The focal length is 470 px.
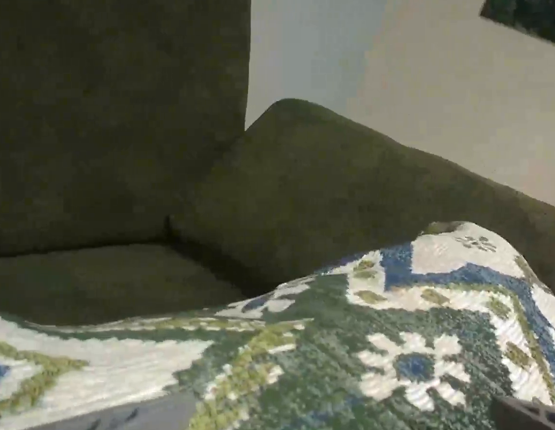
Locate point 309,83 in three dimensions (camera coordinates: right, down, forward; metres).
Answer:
(0.100, -0.429, 1.549)

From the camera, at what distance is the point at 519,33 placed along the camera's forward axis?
1.376 metres

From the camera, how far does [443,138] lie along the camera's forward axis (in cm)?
153.8

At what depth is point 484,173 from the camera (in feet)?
4.754

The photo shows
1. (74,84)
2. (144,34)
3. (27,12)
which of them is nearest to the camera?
(27,12)

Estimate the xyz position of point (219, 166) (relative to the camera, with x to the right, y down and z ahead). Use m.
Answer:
(-0.081, -0.068, 0.663)

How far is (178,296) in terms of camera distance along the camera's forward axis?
1.775 ft

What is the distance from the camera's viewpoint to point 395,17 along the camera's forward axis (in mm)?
1634

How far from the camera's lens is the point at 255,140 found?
664 mm

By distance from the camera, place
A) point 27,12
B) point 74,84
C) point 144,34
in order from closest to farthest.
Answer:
point 27,12, point 74,84, point 144,34

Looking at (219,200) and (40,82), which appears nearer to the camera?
(40,82)

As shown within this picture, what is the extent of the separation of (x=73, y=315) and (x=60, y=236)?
0.146 metres

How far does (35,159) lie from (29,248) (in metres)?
0.101

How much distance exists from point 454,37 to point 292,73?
0.550 meters

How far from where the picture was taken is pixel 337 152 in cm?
60.6

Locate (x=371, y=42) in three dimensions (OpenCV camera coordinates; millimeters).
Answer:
(329, -624, 1694)

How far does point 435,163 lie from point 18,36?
1.599ft

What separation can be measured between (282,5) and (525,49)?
742mm

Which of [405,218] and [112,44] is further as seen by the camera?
[112,44]

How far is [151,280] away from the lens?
0.561m

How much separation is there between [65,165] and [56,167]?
0.41 inches

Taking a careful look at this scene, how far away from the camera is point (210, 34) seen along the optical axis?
69.5cm

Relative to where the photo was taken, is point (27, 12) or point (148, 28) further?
point (148, 28)
